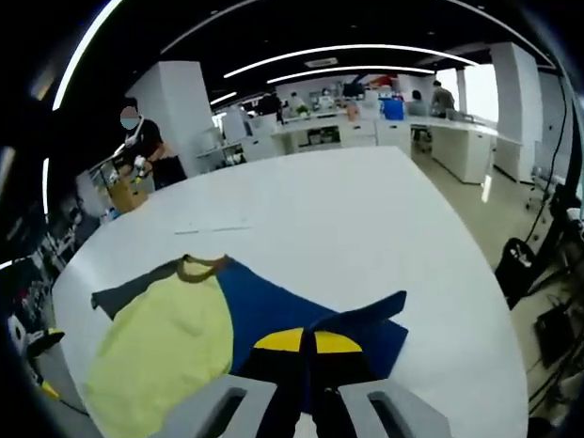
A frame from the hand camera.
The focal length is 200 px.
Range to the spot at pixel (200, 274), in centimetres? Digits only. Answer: 33.4
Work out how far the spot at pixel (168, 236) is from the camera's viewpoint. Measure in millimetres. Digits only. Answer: 523
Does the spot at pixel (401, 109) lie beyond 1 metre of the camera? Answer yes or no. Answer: yes
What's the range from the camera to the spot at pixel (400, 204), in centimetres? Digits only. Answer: 39.1
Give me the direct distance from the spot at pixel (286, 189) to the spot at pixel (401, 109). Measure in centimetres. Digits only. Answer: 212.8
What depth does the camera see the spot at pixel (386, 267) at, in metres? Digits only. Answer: 0.262
